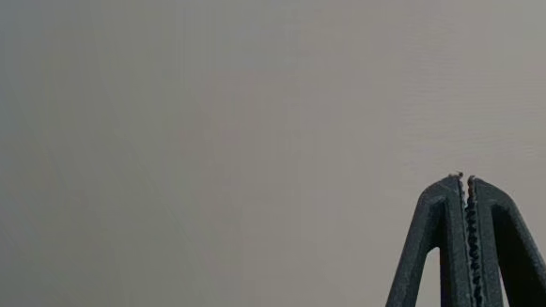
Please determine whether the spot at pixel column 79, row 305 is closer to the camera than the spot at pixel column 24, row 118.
nope
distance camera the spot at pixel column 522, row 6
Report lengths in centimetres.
48.8 centimeters
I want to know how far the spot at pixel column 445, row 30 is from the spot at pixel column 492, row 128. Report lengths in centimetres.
10.5 centimeters
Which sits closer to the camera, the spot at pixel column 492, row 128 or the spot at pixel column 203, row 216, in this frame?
the spot at pixel column 492, row 128
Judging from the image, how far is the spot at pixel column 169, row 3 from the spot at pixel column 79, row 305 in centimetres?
38.3 centimeters
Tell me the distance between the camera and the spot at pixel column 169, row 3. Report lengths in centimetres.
54.1 centimeters
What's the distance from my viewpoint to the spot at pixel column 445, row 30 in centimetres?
51.0 centimeters
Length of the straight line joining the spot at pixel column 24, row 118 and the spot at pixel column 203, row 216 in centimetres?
18.2 centimeters
